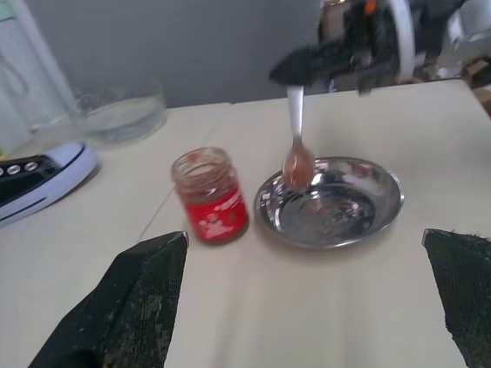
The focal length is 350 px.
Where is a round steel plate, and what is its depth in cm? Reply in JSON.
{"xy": [354, 198], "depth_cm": 34.6}
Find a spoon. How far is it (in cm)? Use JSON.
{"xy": [298, 167], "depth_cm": 29.4}
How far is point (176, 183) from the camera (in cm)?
30.5
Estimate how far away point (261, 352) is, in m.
0.238
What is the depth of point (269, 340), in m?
0.245
